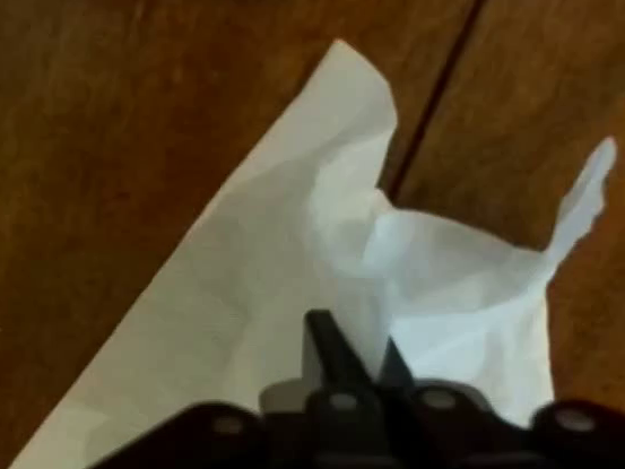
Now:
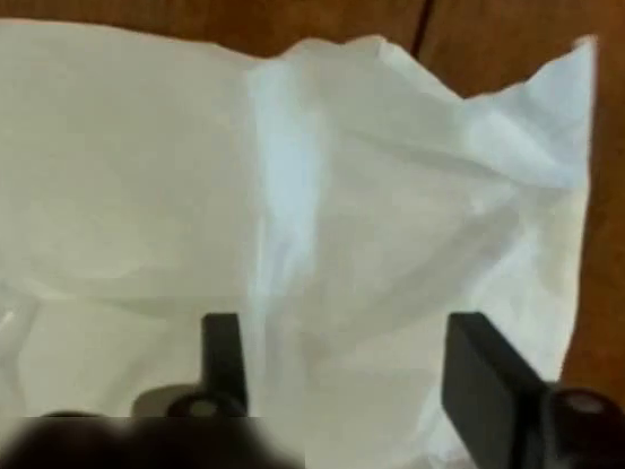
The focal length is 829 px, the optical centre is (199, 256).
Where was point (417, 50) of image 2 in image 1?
[425, 127]
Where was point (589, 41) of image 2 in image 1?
[612, 146]
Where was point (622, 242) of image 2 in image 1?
[608, 372]
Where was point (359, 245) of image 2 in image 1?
hidden
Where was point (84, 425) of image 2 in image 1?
on the gripper
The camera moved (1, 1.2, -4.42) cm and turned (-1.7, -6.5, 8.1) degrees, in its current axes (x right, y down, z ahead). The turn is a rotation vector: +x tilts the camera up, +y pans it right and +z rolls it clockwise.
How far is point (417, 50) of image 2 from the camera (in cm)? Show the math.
In image 1: (425, 127)
Lens distortion: small
Corrected for the turn = (425, 127) rotated by (1.7, 6.5, -8.1) degrees = (508, 58)
Shift in x = 508 − 417 = 91 px
Pixels from centre = 508 − 199 = 309 px
Depth = (focal length × move right − pixels from centre × move ahead) / shift = (829 × 1 − 309 × (-4.42)) / 91 = (829 − (-1365.78)) / 91 = 2194.78 / 91 = 24.1 cm
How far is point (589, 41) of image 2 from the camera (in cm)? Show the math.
In image 1: (612, 146)
Lens distortion: small
Corrected for the turn = (612, 146) rotated by (1.7, 6.5, -8.1) degrees = (716, 45)
Shift in x = 716 − 589 = 127 px
Pixels from centre = 716 − 199 = 517 px
Depth = (focal length × move right − pixels from centre × move ahead) / shift = (829 × 1 − 517 × (-4.42)) / 127 = (829 − (-2285.14)) / 127 = 3114.14 / 127 = 24.5 cm
